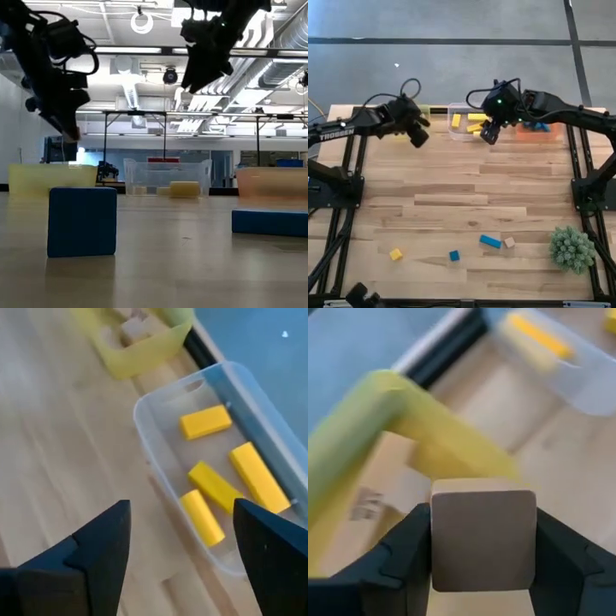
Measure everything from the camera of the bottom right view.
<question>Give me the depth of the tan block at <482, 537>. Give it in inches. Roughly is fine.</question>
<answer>3 inches</answer>
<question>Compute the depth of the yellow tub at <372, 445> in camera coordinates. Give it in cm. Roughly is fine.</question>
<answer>25 centimeters</answer>
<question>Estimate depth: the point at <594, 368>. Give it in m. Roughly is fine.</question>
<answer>0.19 meters</answer>
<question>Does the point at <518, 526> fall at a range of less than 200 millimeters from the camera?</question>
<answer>yep</answer>
